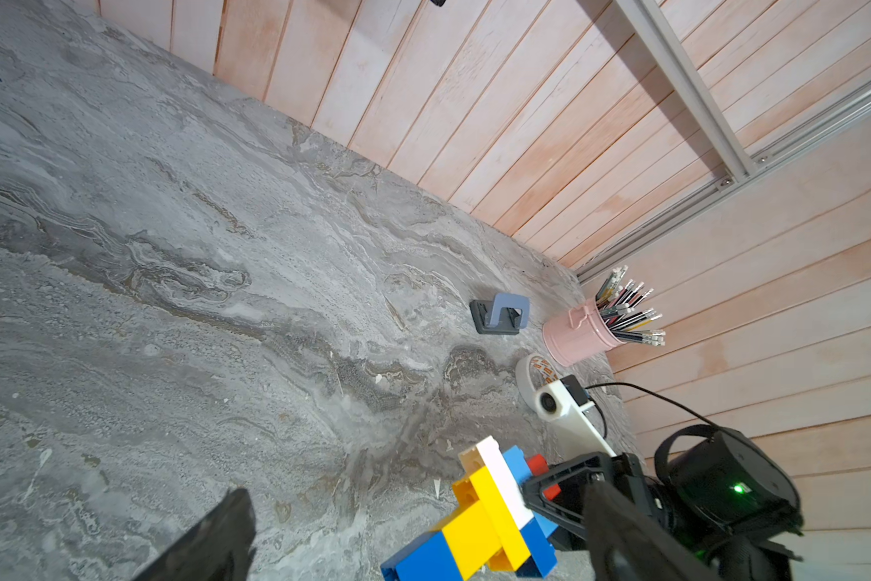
Only counting the approach direction, the small blue square at <513, 455> is forward of the fingertip plane by 12 cm.
The horizontal offset in the image from the tool tip to the small blue square at <513, 455> is 7 cm right.
From the end effector fingertips to the small blue brick at <420, 572> it is 15 cm.
